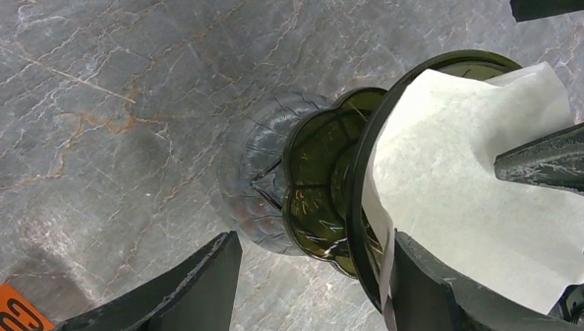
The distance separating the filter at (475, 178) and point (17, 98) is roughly 244mm.
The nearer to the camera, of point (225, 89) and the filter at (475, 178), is the filter at (475, 178).
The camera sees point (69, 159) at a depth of 257mm.
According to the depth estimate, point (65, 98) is 255mm from the camera.
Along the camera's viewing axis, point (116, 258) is 267mm out.
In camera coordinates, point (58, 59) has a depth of 253mm.
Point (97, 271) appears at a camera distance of 264mm.
